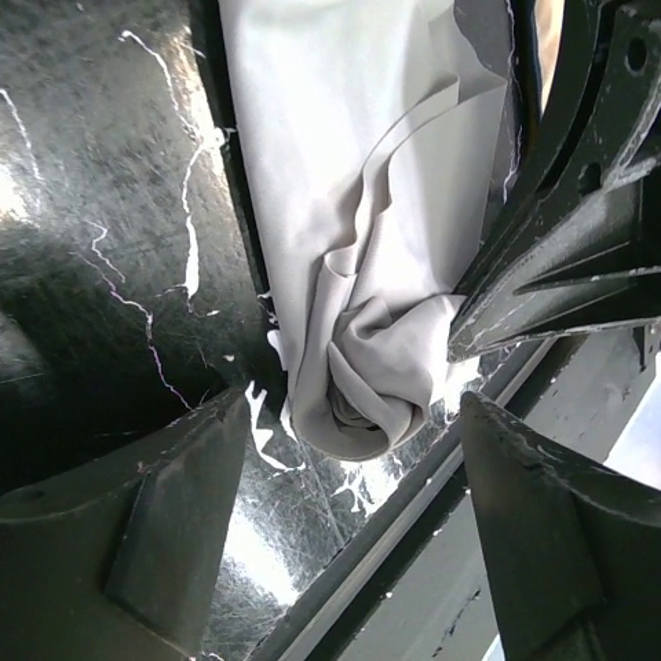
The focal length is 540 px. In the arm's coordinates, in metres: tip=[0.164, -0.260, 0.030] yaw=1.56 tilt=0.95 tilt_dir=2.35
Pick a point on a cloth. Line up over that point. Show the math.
Cloth: pixel (369, 103)
Where the gripper would land: (303, 386)
Error right in the image ≈ 0.027 m
Error up in the image ≈ 0.084 m
Image right, in the arm's axes = (cos(yaw), sin(yaw)) = (cos(1.56), sin(1.56)) = (0.011, 1.000)
Image up, in the arm's axes = (-sin(yaw), cos(yaw)) = (-1.000, 0.011)
Move = error right * image right + error up * image up = 0.027 * (0.011, 1.000) + 0.084 * (-1.000, 0.011) = (-0.084, 0.028) m
New position = tip + move = (0.164, -0.260) + (-0.084, 0.028) = (0.080, -0.232) m
Length of the move = sqrt((-0.084)^2 + 0.028^2) = 0.089 m
Lined up before moving (within 0.02 m)? 0.089 >= 0.02, so no
